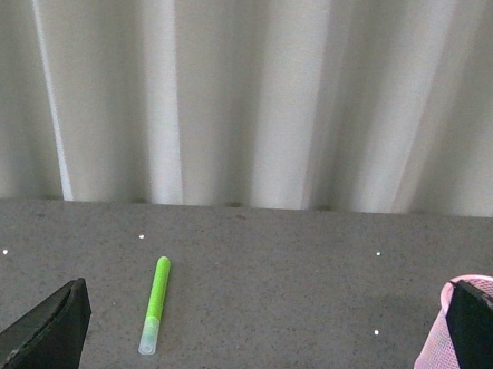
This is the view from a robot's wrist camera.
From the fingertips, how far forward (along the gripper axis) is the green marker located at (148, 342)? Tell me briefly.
It's 23.1 centimeters.
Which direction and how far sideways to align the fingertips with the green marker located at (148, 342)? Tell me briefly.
For the green marker located at (148, 342): 8.2 centimeters left.
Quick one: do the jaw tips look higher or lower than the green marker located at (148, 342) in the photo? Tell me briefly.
The jaw tips are higher in the photo.
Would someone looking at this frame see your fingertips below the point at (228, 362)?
No.
